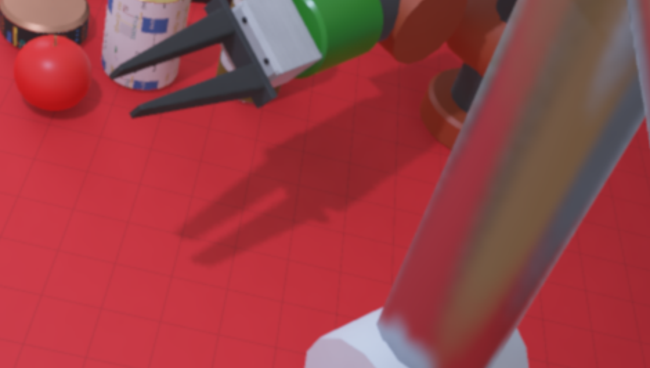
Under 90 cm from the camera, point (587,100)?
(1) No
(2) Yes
(2)
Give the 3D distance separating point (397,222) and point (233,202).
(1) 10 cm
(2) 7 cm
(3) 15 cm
(3)
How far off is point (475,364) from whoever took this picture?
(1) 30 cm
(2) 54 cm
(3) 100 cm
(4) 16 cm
(2)
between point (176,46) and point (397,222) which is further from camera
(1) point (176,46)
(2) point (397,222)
(2)
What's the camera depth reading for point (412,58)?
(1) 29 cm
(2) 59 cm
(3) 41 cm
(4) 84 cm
(4)
